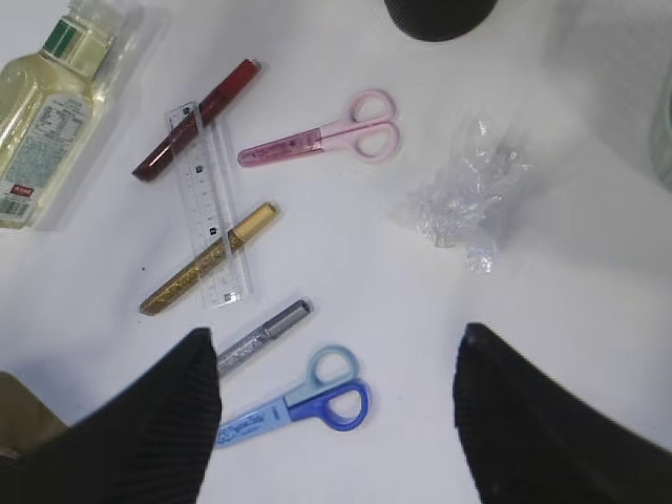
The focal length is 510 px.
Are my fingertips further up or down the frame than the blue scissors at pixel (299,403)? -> Up.
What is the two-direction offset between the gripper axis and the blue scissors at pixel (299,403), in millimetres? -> 20 mm left / 173 mm down.
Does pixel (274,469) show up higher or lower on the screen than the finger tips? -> Lower.
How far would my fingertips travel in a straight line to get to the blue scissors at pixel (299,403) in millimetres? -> 241 mm.
